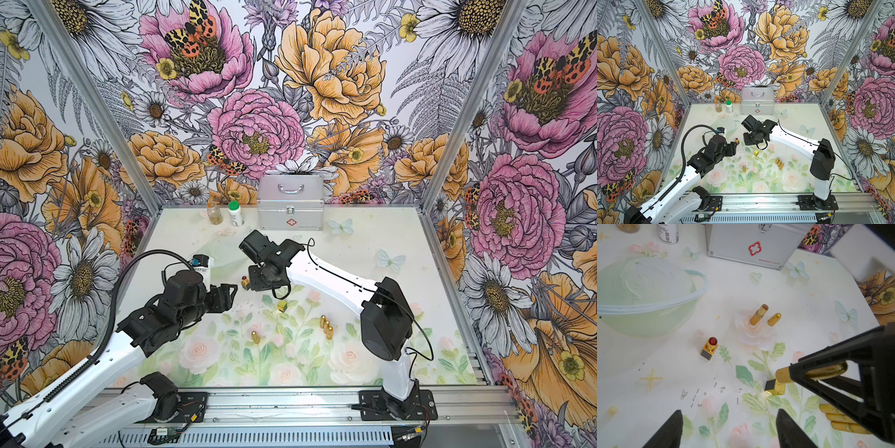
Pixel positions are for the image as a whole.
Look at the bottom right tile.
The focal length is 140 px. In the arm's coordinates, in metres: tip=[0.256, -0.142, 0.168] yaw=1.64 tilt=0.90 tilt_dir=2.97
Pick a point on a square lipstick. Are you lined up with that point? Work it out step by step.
Square lipstick: pixel (709, 348)
Where the gripper would land if lowered straight down: (704, 408)
Offset right in the picture: about -0.003 m
Offset up in the picture: about 0.090 m
Picture right, in the arm's axes = (cos(yaw), sin(yaw)) = (cos(1.64), sin(1.64)) = (-0.069, 0.998)
Picture up, in the arm's axes = (-sin(yaw), cos(yaw)) = (-0.998, -0.069)
Move = offset right * picture right + offset up * picture up = -0.003 * (-0.069, 0.998) + 0.090 * (-0.998, -0.069) = (-0.090, -0.009) m
Target = tip + move = (0.256, -0.142) + (-0.090, -0.009) = (0.166, -0.151) m
Length of the move = sqrt((-0.090)^2 + (-0.009)^2) = 0.090 m
Lined up (within 0.02 m)? 0.090 >= 0.02, so no
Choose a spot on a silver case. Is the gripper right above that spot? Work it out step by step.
Silver case: pixel (751, 245)
Where the gripper would land if lowered straight down: (704, 408)
Offset right in the picture: about 0.094 m
Offset up in the picture: about 0.379 m
Picture right, in the arm's axes = (cos(yaw), sin(yaw)) = (cos(1.64), sin(1.64)) = (-0.069, 0.998)
Picture up, in the arm's axes = (-sin(yaw), cos(yaw)) = (-0.998, -0.069)
Move = offset right * picture right + offset up * picture up = 0.094 * (-0.069, 0.998) + 0.379 * (-0.998, -0.069) = (-0.385, 0.068) m
Target = tip + move = (0.256, -0.142) + (-0.385, 0.068) = (-0.129, -0.074) m
Length of the move = sqrt((-0.385)^2 + 0.068^2) = 0.391 m
Lined up (within 0.02 m)? 0.391 >= 0.02, so no
